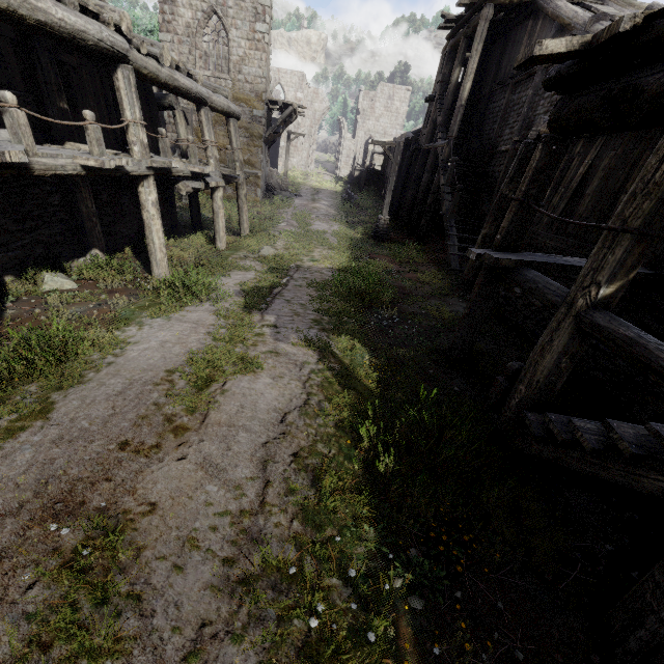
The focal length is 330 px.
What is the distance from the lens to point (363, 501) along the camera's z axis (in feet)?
11.5

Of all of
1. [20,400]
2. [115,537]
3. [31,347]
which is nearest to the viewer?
[115,537]

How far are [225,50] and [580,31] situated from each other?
23.0 metres

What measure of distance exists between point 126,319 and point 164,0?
22.2 m

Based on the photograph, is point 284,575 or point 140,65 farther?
point 140,65

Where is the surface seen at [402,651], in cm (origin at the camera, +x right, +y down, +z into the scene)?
(53, 239, 249)

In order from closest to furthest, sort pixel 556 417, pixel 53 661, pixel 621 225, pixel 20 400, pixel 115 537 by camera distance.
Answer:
pixel 53 661, pixel 115 537, pixel 621 225, pixel 556 417, pixel 20 400

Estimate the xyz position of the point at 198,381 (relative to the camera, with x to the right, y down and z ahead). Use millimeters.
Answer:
(-1928, 713, 4801)

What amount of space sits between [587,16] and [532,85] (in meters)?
2.41

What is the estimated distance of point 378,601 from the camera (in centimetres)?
276

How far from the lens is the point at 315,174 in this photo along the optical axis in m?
41.2

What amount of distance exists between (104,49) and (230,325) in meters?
5.87

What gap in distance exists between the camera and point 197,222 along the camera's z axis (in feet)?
50.0

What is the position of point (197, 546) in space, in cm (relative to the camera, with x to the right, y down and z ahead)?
(-113, 181, 280)

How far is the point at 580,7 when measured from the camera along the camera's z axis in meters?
12.8

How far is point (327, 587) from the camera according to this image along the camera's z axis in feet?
8.88

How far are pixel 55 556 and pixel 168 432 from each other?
55.8 inches

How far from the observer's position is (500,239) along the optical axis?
5.62 metres

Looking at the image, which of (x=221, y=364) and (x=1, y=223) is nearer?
(x=221, y=364)

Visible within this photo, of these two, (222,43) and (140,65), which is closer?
(140,65)

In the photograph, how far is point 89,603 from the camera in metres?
2.34

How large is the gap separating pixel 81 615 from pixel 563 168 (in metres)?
10.6

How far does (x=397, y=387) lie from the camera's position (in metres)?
5.55
